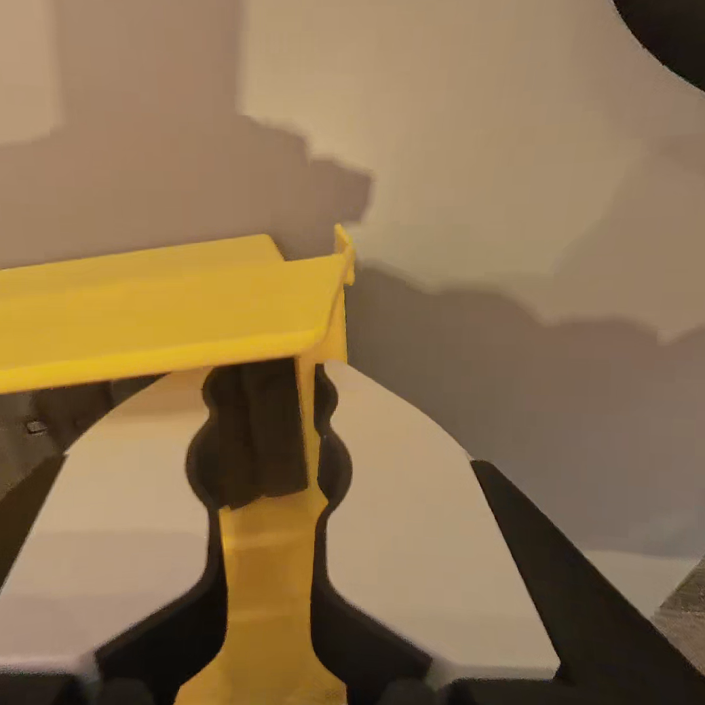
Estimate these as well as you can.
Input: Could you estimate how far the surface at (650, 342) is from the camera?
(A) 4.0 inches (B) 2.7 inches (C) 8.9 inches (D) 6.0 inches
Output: (C)
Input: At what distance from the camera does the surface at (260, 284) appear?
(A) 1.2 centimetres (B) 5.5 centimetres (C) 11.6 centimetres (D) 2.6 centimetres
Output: (C)
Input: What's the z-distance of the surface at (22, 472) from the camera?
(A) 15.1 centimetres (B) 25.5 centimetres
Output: (A)
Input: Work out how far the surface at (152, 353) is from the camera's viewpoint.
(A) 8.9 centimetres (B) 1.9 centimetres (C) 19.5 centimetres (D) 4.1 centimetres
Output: (A)
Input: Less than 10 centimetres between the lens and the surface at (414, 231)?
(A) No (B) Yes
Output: (A)
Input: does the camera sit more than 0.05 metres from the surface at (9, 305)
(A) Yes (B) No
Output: (A)
